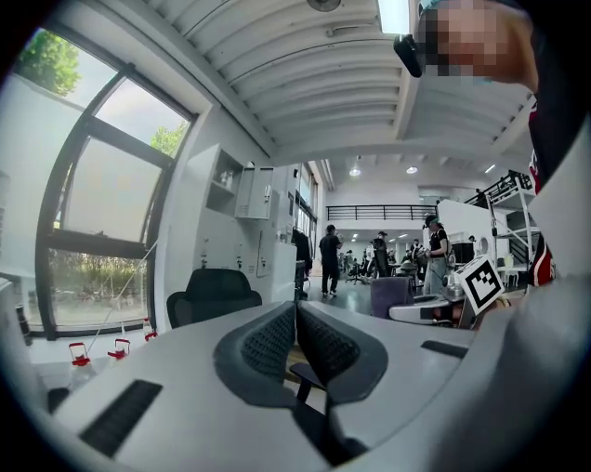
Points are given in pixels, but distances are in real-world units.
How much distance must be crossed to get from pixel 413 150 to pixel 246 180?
2.286m

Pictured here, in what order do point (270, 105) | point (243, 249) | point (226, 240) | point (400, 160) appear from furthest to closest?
point (400, 160) → point (270, 105) → point (243, 249) → point (226, 240)

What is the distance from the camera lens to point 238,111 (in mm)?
1285

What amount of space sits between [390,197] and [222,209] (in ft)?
21.579

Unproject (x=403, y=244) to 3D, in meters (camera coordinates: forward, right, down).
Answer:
(5.531, 4.974, 0.433)

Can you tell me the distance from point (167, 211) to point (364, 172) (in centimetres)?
680.2

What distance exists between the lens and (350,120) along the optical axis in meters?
1.528

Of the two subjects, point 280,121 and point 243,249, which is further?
point 280,121

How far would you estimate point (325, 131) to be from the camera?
1.822 meters

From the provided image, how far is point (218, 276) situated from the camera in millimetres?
746

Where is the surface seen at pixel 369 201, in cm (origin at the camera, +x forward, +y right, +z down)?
(563.6, 323.6, -152.1)

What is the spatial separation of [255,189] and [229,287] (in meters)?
0.717

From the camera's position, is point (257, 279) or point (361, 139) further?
point (361, 139)

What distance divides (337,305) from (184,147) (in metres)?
3.313

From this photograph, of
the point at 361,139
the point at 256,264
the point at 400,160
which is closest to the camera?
the point at 256,264

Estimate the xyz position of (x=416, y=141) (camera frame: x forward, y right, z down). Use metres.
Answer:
(1.359, 1.698, -1.314)

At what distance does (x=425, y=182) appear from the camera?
470.4cm

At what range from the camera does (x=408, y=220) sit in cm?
527.4

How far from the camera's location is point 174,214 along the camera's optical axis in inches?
33.97

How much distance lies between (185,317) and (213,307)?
0.162 meters

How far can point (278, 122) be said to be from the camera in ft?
5.557

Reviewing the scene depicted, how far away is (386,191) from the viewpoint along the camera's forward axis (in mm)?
5417

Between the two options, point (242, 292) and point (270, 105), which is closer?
point (242, 292)
